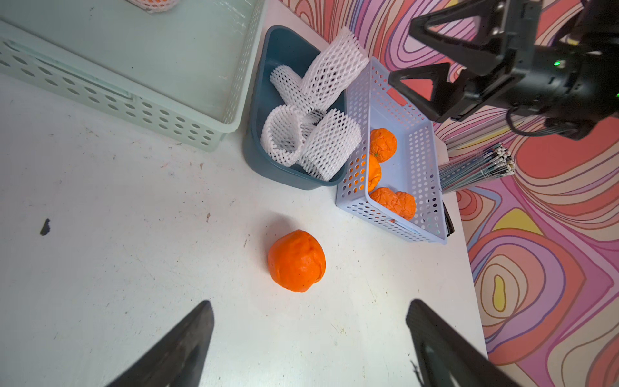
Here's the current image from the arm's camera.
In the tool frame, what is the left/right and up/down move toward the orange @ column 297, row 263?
left by 1.5 centimeters, down by 10.1 centimeters
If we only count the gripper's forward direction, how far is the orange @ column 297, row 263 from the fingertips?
about 13.0 centimeters
